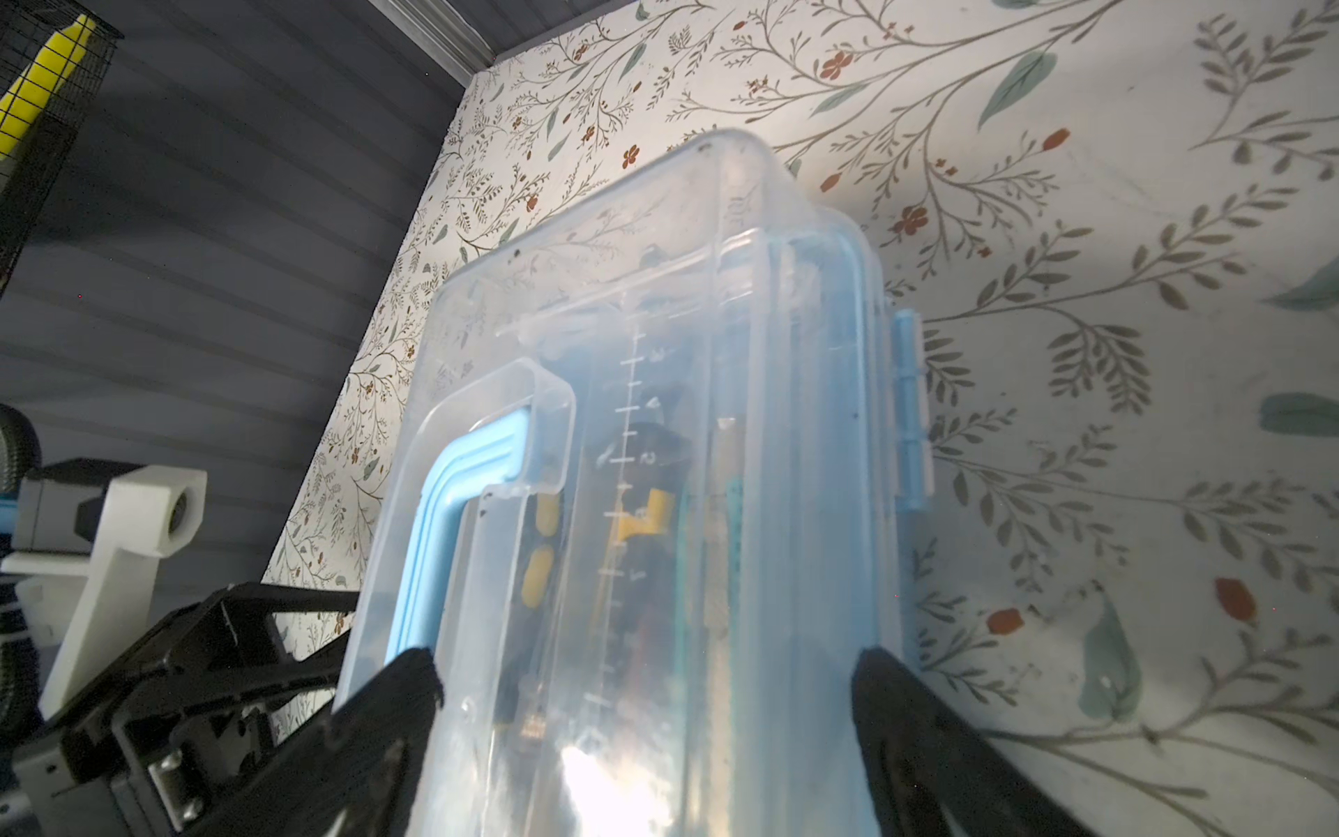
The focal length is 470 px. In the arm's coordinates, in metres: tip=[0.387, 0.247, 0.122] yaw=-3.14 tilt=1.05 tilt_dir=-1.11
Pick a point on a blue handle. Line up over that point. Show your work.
Blue handle: at (481, 460)
Going straight down, the gripper lands at: (703, 668)
Gap right in the picture ≈ -0.072 m
Gap up in the picture ≈ 0.058 m
Picture right, in the arm's axes = (cos(yaw), sin(yaw)) = (cos(-3.14), sin(-3.14)) = (-1.000, -0.002)
Picture up, in the arm's axes = (-sin(yaw), cos(yaw)) = (0.002, -1.000)
Move = gap right · picture right + gap up · picture up = -0.072 · (-1.000, -0.002) + 0.058 · (0.002, -1.000) = (0.072, -0.058) m
Target = tip + move = (0.387, 0.247) + (0.072, -0.058) = (0.459, 0.189) m
Distance to move = √(0.072² + (-0.058)²) = 0.092 m
Lined up to begin with (within 0.02 m)? 0.092 ≥ 0.02, so no
